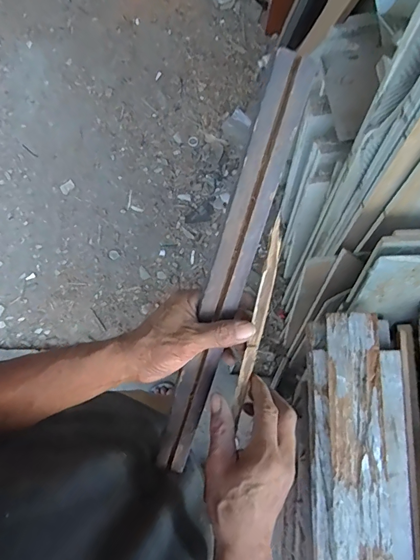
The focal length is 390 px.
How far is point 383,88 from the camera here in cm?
64.4

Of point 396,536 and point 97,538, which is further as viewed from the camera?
point 396,536

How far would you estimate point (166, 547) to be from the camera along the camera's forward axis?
0.327 meters

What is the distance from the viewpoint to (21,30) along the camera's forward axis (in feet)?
5.444

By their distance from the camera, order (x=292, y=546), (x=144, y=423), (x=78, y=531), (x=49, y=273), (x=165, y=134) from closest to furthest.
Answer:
(x=78, y=531) < (x=144, y=423) < (x=292, y=546) < (x=49, y=273) < (x=165, y=134)

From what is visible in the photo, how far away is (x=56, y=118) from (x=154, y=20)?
1.987ft

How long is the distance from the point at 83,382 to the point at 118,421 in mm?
161

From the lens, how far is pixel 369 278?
0.700m

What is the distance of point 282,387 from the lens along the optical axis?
1313 millimetres

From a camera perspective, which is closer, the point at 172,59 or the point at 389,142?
the point at 389,142

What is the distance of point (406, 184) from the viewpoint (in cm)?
68.2

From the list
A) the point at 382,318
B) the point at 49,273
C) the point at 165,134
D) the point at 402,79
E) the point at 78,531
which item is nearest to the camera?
the point at 78,531

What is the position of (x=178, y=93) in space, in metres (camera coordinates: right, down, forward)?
(-0.130, -0.760, 1.603)

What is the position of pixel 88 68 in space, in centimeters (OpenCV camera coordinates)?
(-50.5, -87.7, 162.6)

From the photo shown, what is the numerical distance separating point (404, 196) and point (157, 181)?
3.325ft

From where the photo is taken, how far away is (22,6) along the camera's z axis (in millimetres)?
1701

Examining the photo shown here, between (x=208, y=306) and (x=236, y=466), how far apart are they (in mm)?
151

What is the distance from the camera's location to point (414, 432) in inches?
28.09

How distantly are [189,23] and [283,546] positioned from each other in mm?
1922

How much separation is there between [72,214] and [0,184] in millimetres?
307

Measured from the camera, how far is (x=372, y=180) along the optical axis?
0.720 meters

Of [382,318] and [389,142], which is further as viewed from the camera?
[382,318]

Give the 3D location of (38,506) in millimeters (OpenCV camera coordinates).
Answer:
(-109, 144, 251)
